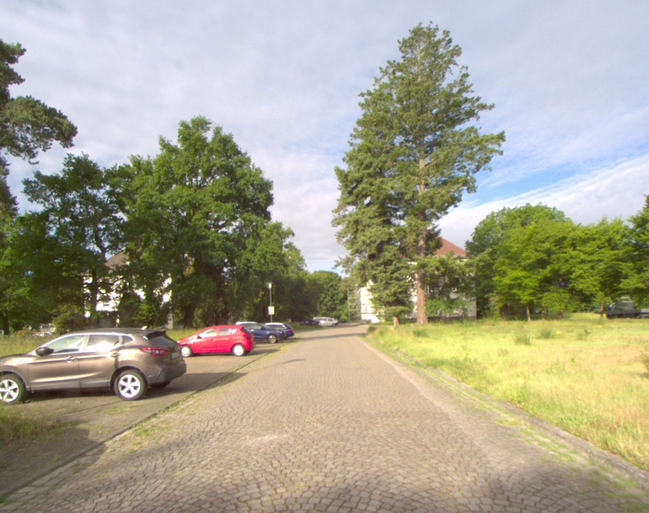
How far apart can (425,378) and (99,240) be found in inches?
1484

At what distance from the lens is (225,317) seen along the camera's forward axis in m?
67.5

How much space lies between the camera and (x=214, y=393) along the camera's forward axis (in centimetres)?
993

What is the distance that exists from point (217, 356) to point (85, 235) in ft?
84.8

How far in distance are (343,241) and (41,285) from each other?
30749 mm

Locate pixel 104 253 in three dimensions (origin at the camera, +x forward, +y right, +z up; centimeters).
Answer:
(3938, -2098, 13)

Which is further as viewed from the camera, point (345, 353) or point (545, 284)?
point (545, 284)

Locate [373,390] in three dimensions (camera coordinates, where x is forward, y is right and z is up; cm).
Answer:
(876, 108, -299)

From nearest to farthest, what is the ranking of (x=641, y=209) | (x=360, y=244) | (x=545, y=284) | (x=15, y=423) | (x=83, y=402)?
(x=15, y=423)
(x=83, y=402)
(x=641, y=209)
(x=360, y=244)
(x=545, y=284)

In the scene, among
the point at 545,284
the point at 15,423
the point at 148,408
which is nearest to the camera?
the point at 15,423

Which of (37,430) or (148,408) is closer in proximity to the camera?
(37,430)

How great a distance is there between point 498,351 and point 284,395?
30.3ft

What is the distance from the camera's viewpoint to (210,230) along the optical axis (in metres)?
48.8

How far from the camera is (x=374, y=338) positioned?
28497 millimetres

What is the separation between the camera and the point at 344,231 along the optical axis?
4076 cm

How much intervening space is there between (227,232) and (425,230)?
2778 cm

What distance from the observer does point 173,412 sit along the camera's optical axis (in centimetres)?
795

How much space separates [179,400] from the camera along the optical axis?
356 inches

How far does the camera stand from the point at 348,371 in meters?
11.8

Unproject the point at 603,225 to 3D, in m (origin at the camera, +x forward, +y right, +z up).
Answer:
(40.14, 26.83, 2.79)

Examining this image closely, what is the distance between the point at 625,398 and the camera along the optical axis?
22.4 feet

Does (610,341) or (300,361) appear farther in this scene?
(610,341)

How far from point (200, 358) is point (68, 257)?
22.4m
